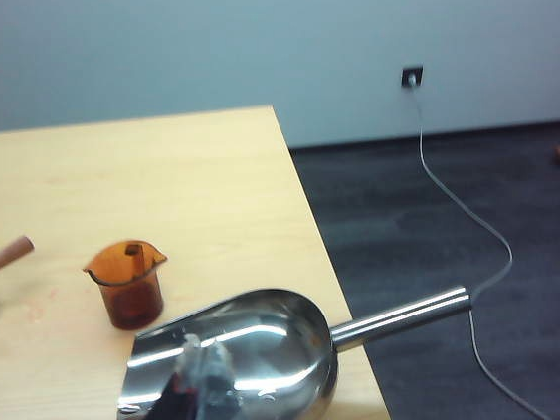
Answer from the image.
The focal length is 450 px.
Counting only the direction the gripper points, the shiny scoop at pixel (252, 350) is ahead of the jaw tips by 17.0 cm.
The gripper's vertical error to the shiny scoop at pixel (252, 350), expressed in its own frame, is 21.7 cm down.
